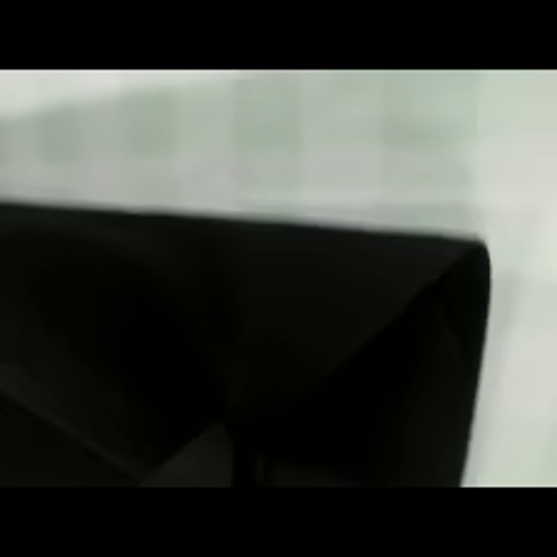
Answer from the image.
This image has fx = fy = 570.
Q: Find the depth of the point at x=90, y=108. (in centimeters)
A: 34.1 centimeters
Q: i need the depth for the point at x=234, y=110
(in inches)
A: 11.1 inches
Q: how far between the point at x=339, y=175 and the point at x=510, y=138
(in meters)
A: 0.072 meters
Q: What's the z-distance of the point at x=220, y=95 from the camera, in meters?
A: 0.286 meters
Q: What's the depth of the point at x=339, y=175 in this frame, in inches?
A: 10.2 inches
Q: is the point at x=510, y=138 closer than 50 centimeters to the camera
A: yes
